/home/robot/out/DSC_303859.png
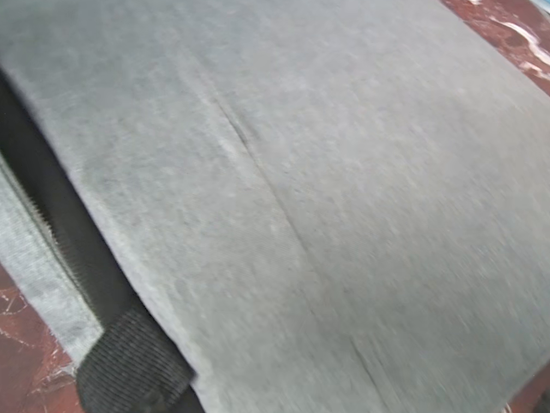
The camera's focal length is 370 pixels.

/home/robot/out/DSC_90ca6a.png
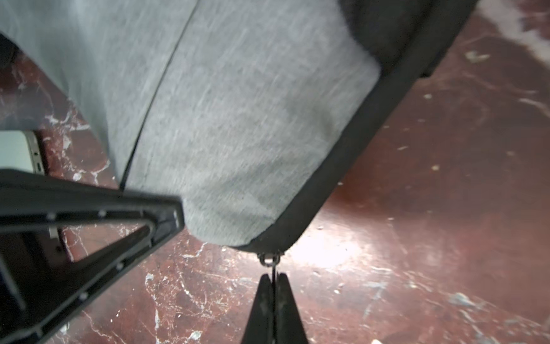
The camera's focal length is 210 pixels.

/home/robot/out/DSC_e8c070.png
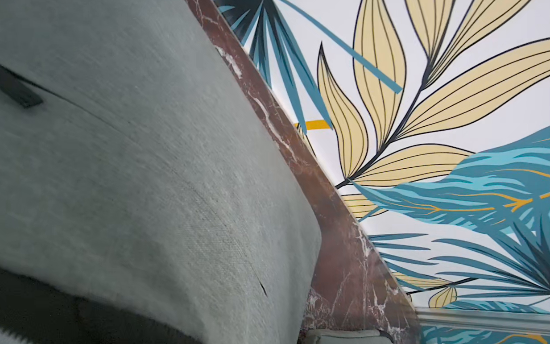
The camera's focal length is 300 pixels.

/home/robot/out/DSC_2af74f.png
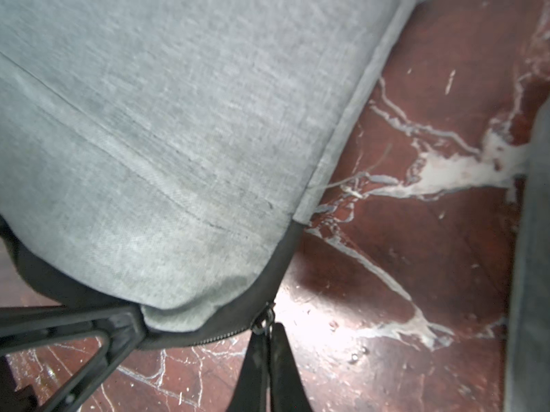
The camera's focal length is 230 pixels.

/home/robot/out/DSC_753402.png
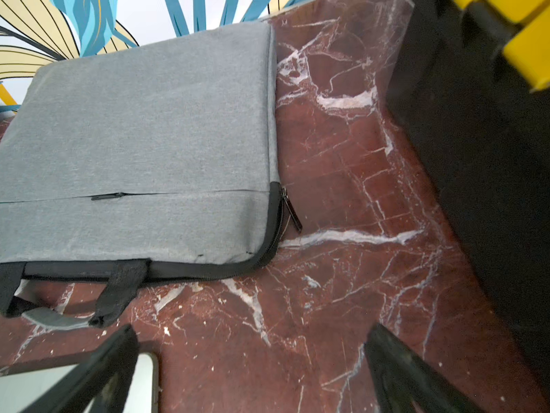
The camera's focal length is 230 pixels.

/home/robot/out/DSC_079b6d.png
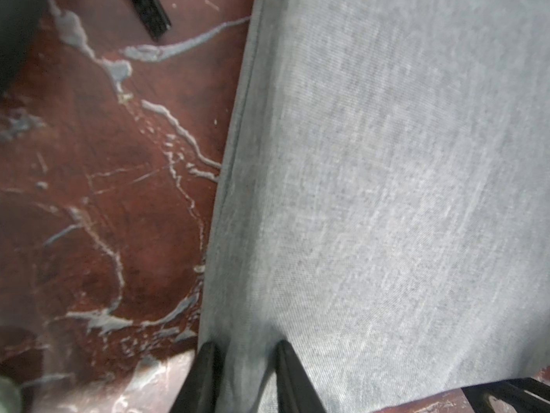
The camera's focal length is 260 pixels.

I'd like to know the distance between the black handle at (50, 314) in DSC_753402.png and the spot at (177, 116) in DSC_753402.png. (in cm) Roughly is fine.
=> Estimated: 23cm.
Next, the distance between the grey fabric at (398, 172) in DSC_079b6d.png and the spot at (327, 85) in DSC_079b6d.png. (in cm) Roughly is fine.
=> About 3cm apart.
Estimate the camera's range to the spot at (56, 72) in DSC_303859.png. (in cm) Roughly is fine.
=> 18cm or so.
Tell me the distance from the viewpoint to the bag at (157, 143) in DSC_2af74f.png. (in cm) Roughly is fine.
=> It's roughly 9cm from the lens.
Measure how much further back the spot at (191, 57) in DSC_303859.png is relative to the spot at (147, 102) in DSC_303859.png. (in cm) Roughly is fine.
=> 3cm behind.
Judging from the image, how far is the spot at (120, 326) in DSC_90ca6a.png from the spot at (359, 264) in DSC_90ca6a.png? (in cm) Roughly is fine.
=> Best guess: 26cm.
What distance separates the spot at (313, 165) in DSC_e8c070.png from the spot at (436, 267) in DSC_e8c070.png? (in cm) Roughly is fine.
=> Around 44cm.
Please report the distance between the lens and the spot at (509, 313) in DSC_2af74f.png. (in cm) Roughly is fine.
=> Looks like 10cm.
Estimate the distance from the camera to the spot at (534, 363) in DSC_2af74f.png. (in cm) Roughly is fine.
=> Maybe 9cm.
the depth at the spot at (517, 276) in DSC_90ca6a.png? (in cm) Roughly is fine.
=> That's 11cm.
